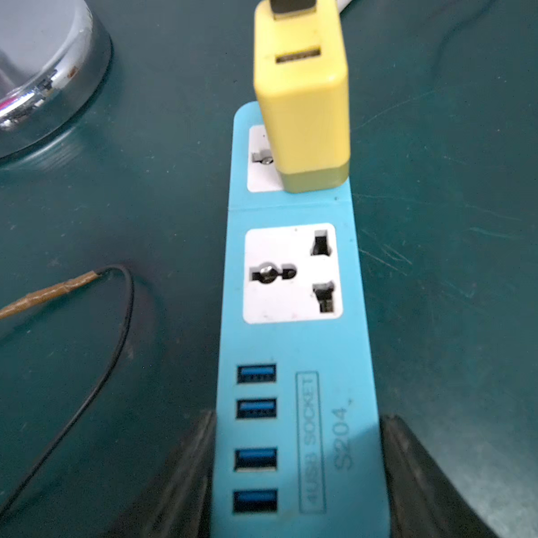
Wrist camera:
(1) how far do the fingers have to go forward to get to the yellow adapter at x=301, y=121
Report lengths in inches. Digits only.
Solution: 1.1
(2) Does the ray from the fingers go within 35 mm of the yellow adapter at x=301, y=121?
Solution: Nope
